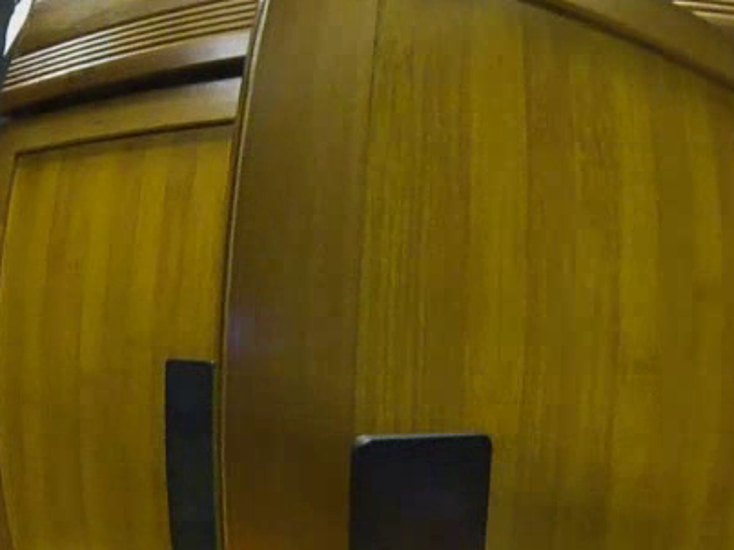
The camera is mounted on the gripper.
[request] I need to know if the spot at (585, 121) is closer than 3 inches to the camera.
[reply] no
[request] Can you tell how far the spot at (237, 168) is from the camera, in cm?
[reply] about 10.7 centimeters
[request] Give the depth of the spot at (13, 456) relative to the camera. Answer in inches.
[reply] about 6.7 inches
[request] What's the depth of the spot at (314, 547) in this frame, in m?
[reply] about 0.105 meters
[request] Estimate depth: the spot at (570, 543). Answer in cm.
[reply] about 12.5 centimeters
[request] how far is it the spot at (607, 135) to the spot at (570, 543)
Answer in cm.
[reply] about 11.8 centimeters
